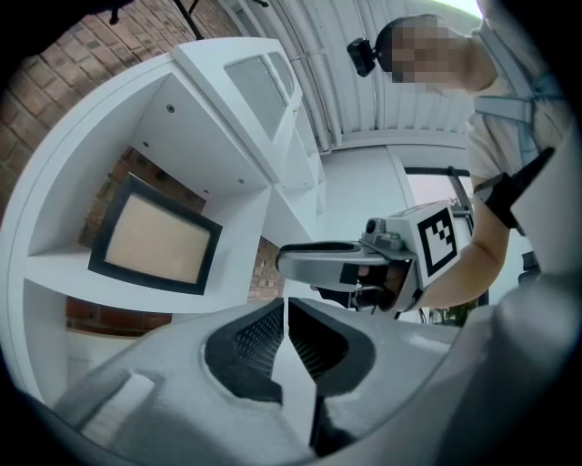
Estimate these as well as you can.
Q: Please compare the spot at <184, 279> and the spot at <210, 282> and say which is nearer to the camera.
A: the spot at <184, 279>
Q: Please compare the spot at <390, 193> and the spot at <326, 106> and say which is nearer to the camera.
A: the spot at <326, 106>
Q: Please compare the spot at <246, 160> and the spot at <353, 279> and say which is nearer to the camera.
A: the spot at <353, 279>
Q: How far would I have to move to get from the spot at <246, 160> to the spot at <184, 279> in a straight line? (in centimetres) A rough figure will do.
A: 21 cm
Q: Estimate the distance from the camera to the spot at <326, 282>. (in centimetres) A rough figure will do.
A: 12 cm
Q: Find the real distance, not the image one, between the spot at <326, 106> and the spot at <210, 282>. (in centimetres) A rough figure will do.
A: 157 cm
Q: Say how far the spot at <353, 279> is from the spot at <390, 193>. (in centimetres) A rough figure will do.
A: 148 cm
